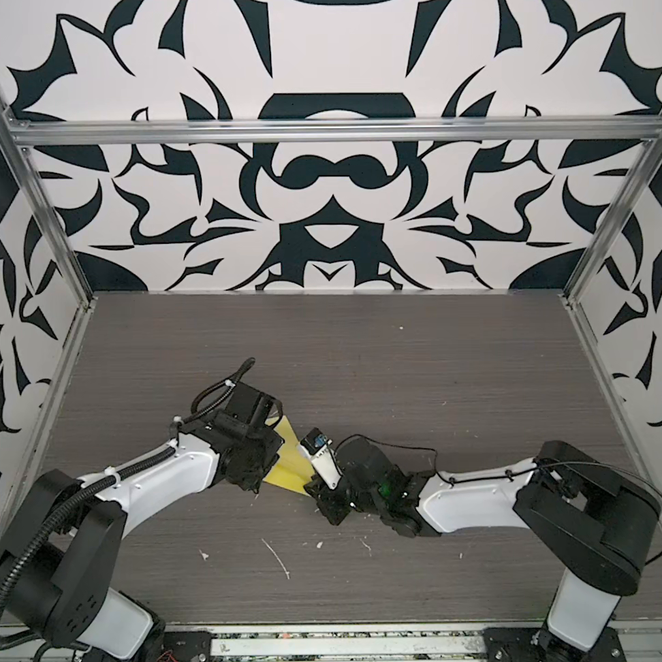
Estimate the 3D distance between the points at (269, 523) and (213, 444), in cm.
32.1
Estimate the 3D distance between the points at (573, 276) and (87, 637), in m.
1.227
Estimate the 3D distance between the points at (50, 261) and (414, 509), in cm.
94.8
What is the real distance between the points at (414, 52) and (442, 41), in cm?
4.7
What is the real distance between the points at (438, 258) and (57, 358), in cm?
91.5
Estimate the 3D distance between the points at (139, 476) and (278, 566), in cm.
41.2
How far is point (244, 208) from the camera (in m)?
1.118
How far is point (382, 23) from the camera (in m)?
0.832
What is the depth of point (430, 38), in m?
0.854
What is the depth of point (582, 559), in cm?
48.1
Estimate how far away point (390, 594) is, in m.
0.816
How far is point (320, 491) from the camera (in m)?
0.809
